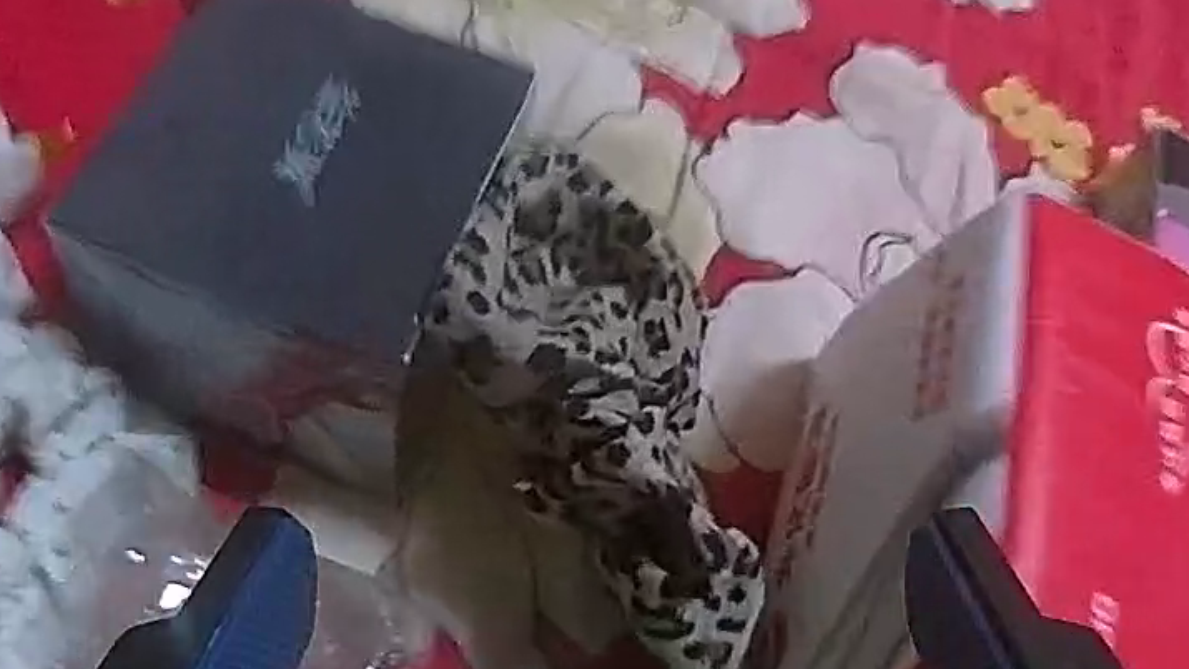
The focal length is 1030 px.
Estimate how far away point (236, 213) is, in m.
0.17
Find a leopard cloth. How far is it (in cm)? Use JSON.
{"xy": [571, 320], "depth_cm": 17.4}
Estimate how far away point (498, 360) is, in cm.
16.7
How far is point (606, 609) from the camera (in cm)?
20.9
